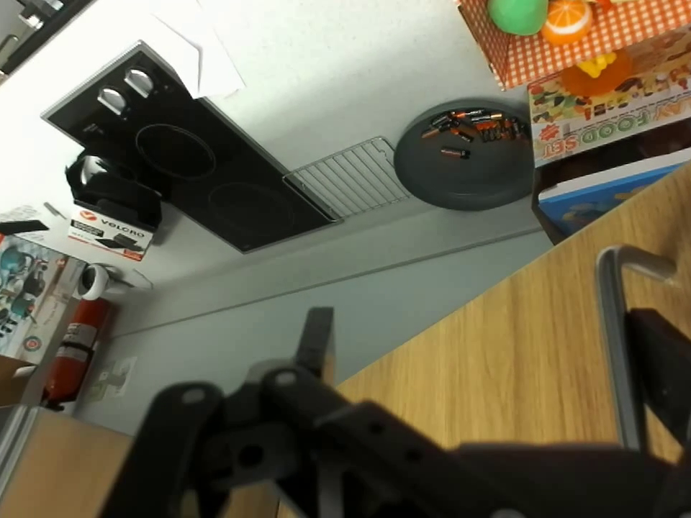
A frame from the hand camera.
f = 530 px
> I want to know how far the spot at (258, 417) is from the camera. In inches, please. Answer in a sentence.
Seen from the camera, the spot at (258, 417) lies at a depth of 4.4 inches.
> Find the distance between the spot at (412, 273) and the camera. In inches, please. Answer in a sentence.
Along the camera's viewing axis, the spot at (412, 273) is 41.9 inches out.
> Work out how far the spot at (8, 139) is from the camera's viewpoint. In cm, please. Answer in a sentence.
From where the picture was taken, the spot at (8, 139) is about 111.6 centimetres away.
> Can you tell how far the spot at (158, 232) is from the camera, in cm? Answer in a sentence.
Seen from the camera, the spot at (158, 232) lies at a depth of 136.9 centimetres.
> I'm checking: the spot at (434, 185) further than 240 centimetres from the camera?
no
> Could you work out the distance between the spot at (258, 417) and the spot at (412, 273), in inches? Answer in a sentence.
Between the spot at (258, 417) and the spot at (412, 273), the distance is 38.0 inches.
